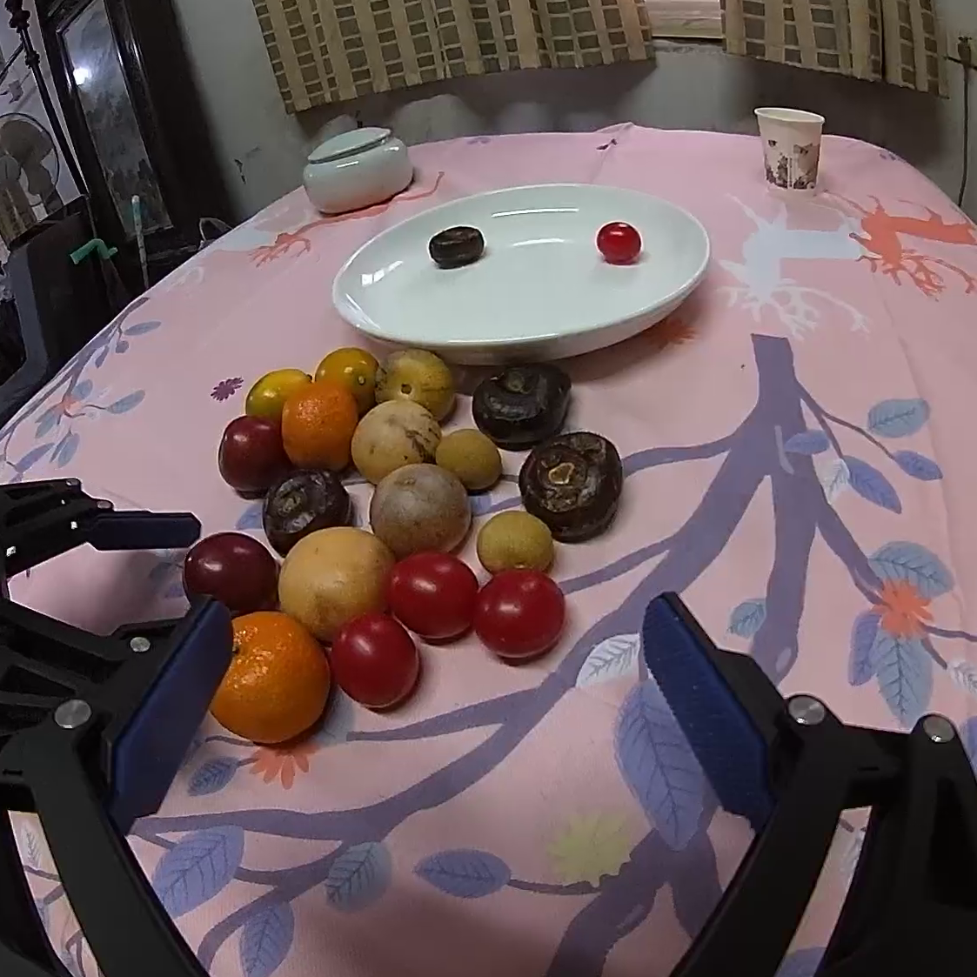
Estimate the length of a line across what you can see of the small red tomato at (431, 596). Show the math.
Actual size ≈ 3.0 cm
Edge pixels: (424, 638), (439, 553)
Apparent size = sqrt((439 - 424)^2 + (638 - 553)^2) = 86 px
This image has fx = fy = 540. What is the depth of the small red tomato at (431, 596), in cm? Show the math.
Depth = focal length * actual size / apparent size = 540 * 3.0 / 86 = 18.8 cm
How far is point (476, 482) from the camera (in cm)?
22.8
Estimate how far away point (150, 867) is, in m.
0.13
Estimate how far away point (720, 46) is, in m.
0.74
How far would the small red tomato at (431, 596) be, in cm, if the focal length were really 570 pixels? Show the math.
Depth = focal length * actual size / apparent size = 570 * 3.0 / 86 = 19.9 cm
